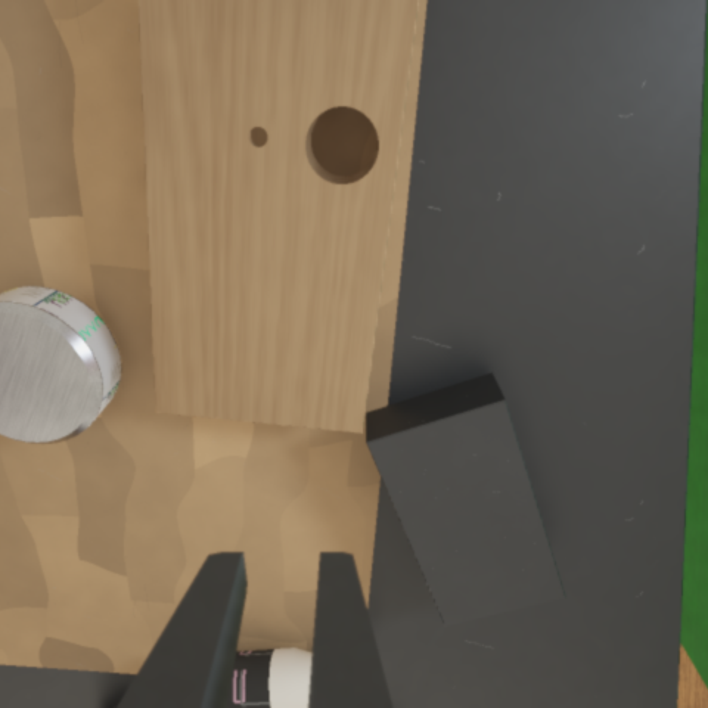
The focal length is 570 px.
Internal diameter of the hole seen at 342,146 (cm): 3.3
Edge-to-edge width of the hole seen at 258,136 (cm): 0.9
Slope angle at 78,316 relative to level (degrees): 90
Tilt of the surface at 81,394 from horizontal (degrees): 0
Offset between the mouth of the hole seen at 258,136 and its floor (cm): 0.5
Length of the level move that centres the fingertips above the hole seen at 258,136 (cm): 6.0
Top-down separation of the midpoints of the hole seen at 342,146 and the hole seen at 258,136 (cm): 3.7
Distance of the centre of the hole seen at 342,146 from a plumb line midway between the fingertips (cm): 4.6
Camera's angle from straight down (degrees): 24
